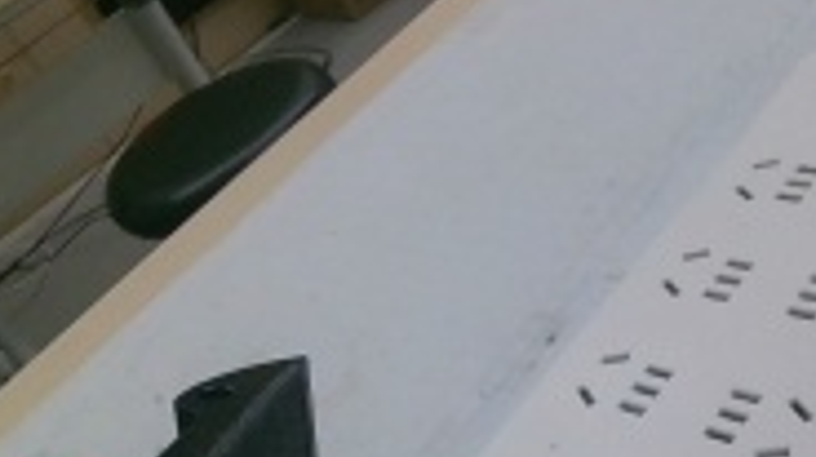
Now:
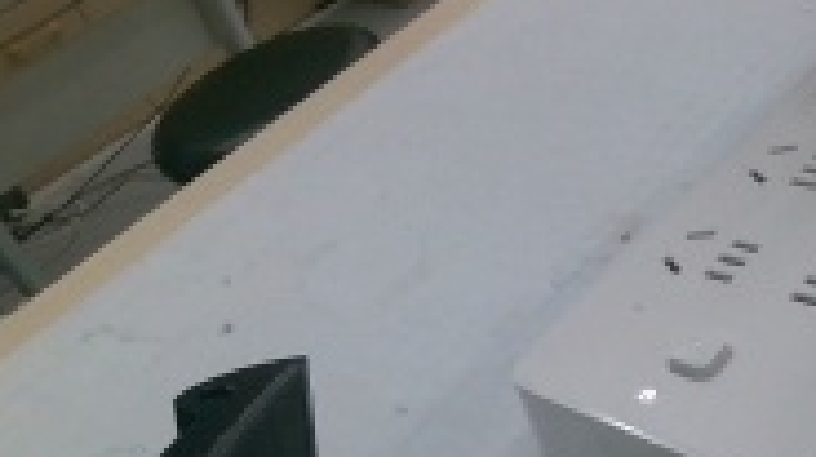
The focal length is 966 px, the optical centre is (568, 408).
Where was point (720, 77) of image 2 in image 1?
[642, 149]
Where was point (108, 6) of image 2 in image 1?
[55, 50]
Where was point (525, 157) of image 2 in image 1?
[451, 247]
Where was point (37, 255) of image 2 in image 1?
[5, 305]
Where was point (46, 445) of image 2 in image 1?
out of view
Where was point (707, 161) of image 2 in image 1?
[630, 248]
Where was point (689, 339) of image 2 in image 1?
out of view
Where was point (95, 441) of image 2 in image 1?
out of view
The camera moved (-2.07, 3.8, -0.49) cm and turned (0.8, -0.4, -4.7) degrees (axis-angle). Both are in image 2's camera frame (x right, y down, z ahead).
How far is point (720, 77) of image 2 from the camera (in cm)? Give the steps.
Same point in image 1: (642, 149)
Lens distortion: small
Without the rotation = (642, 149) rotated by (-0.8, 0.4, 4.7) degrees = (669, 170)
Shift in y = 170 - 77 = 93 px
Pixels from centre = 170 - 408 = -238 px
Depth = (focal length · move down - pixels from centre · move ahead) / shift = (966 · 3.8 - (-238) · (-0.49)) / 93 = (3670.8 - 116.62) / 93 = 3554.18 / 93 = 38.2 cm
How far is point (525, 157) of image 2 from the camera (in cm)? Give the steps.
Same point in image 1: (451, 247)
Lens distortion: small
Without the rotation = (451, 247) rotated by (-0.8, 0.4, 4.7) degrees = (471, 252)
Shift in y = 252 - 157 = 95 px
Pixels from centre = 252 - 408 = -156 px
Depth = (focal length · move down - pixels from centre · move ahead) / shift = (966 · 3.8 - (-156) · (-0.49)) / 95 = (3670.8 - 76.44) / 95 = 3594.36 / 95 = 37.8 cm
